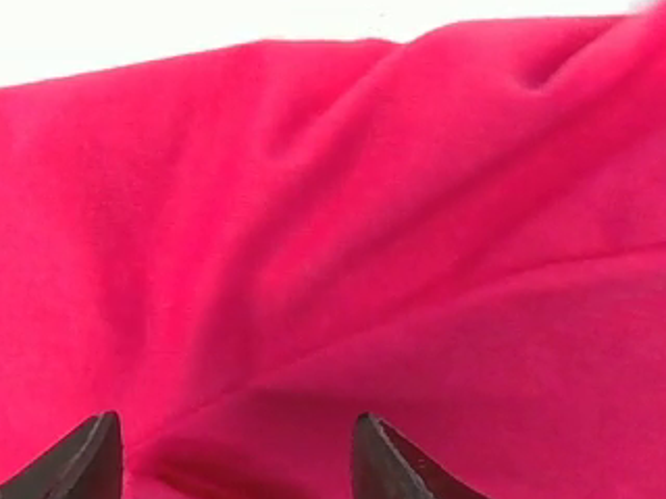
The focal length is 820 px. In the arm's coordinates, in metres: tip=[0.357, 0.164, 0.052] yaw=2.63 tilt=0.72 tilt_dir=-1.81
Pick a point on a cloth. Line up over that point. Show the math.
Cloth: at (573, 248)
Going straight down, the gripper lands at: (266, 399)
Gap right in the image ≈ 0.059 m
Gap up in the image ≈ 0.034 m
Image right, in the arm's axes = (cos(yaw), sin(yaw)) = (cos(2.63), sin(2.63)) = (-0.872, 0.490)
Image up, in the arm's axes = (-sin(yaw), cos(yaw)) = (-0.490, -0.872)
Move = gap right * image right + gap up * image up = 0.059 * (-0.872, 0.490) + 0.034 * (-0.490, -0.872) = (-0.068, -0.001) m
New position = tip + move = (0.357, 0.164) + (-0.068, -0.001) = (0.289, 0.163) m
Distance to move = sqrt((-0.068)^2 + (-0.001)^2) = 0.068 m
Lined up before the move (within 0.02 m)? 0.068 >= 0.02, so no
